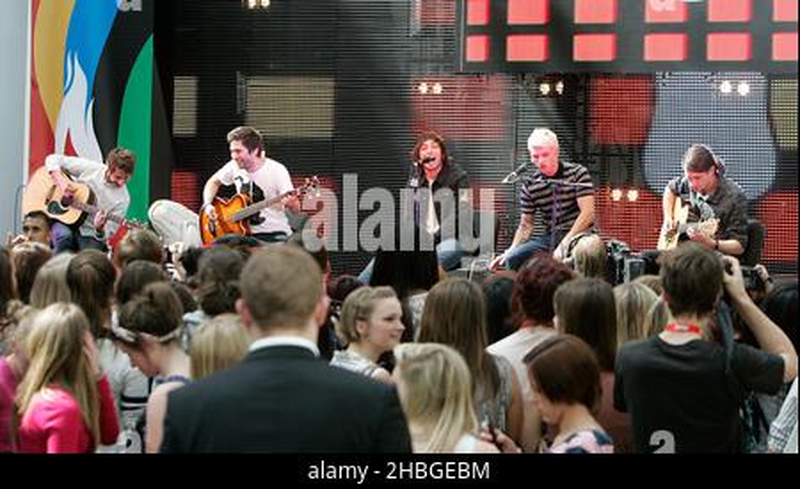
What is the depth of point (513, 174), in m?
19.205
